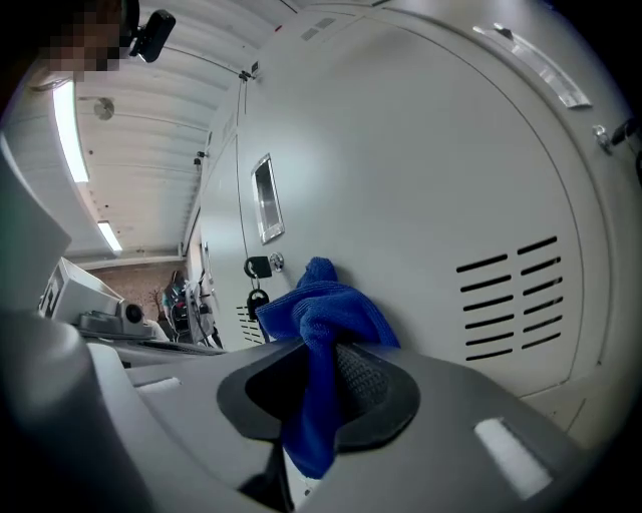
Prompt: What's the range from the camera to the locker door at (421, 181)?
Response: around 7.2 cm

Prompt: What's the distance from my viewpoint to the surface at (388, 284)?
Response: around 8.8 cm

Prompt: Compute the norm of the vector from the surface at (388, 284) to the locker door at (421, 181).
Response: around 6.4 cm

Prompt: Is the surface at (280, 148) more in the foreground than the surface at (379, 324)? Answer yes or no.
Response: no

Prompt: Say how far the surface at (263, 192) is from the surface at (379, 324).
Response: around 17.6 cm

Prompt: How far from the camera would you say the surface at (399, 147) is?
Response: around 7.7 cm

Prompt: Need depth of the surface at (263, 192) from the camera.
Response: around 16.3 cm

